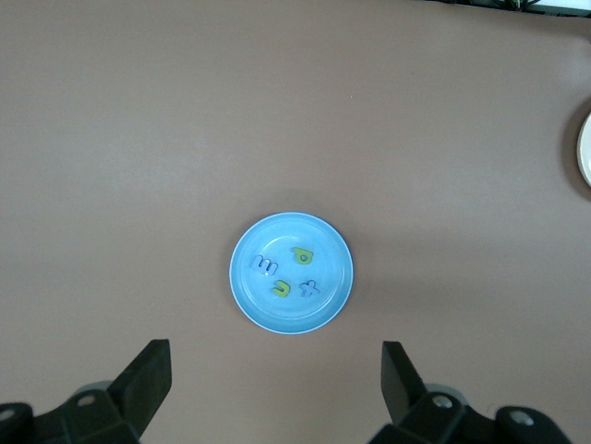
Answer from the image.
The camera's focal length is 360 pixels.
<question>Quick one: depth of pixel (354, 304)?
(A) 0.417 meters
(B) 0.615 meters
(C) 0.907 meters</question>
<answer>(B) 0.615 meters</answer>
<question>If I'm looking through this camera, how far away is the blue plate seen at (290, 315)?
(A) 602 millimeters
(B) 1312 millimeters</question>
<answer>(A) 602 millimeters</answer>
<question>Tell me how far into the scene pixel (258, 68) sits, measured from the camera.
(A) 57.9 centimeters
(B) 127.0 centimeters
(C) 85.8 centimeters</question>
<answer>(A) 57.9 centimeters</answer>
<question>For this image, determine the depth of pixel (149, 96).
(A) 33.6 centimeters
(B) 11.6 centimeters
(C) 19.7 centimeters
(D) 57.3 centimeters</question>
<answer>(D) 57.3 centimeters</answer>
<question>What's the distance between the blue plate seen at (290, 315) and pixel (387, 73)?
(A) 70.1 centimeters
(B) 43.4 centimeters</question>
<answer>(B) 43.4 centimeters</answer>
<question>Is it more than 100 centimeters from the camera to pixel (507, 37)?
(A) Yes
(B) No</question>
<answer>(B) No</answer>
